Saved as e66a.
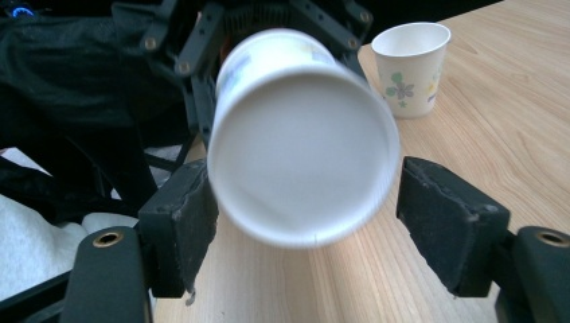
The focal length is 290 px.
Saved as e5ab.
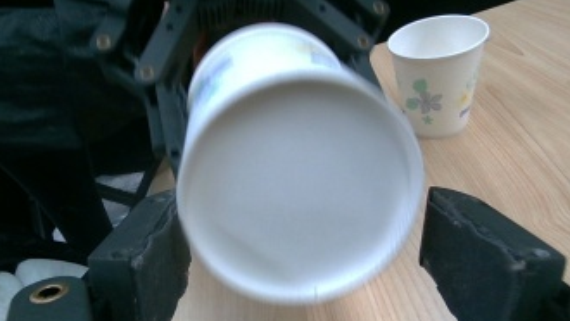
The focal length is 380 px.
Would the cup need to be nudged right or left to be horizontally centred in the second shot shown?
left
